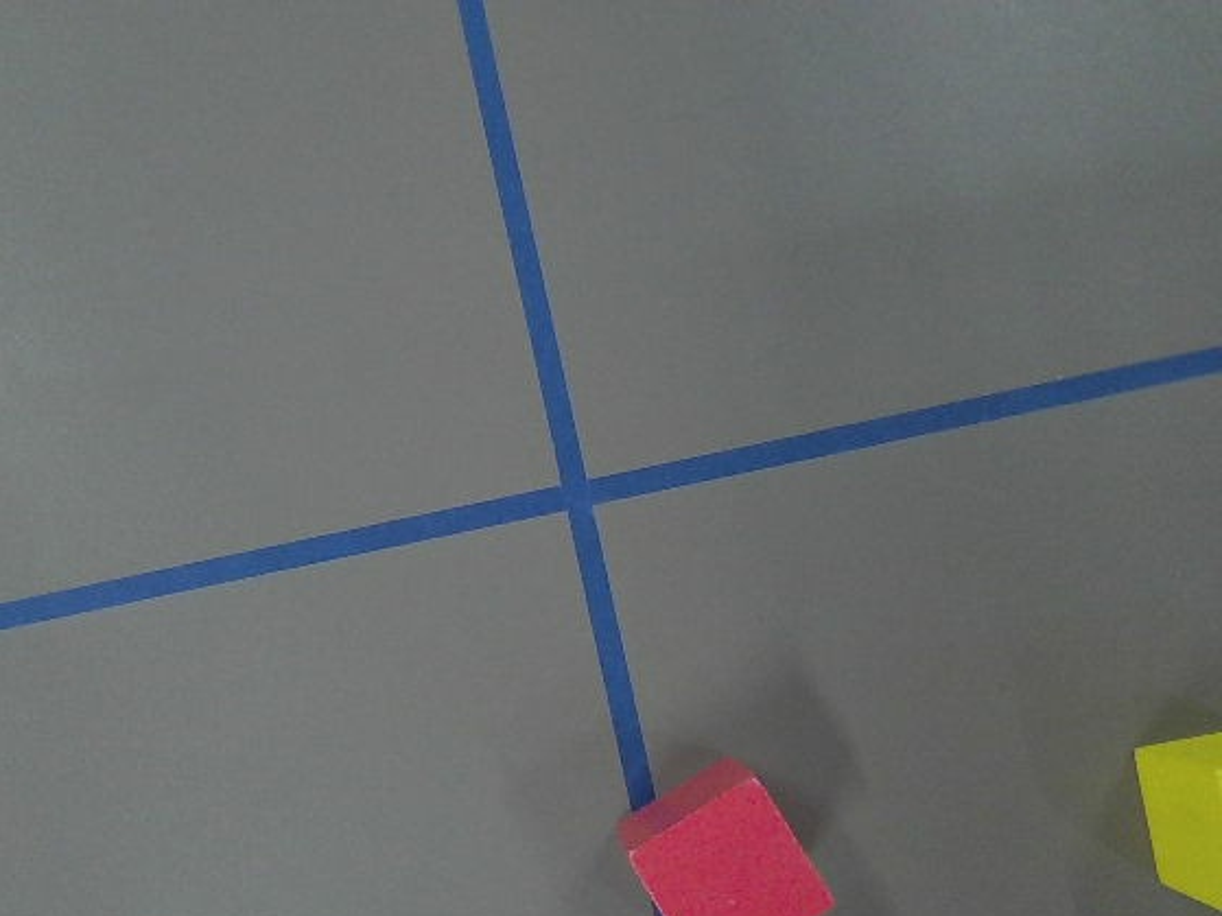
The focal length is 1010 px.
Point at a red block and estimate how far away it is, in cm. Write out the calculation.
Pixel: (724, 868)
Endpoints: (659, 906), (787, 827)
Size in pixels = √((787 − 659)² + (906 − 827)²) = 150 px
Real size ≈ 5.1 cm
Depth = focal length × real size / size in pixels = 1010 × 5.1 / 150 = 34.3 cm
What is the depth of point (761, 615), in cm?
38.9
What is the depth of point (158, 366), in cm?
39.6
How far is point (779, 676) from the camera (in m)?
0.39
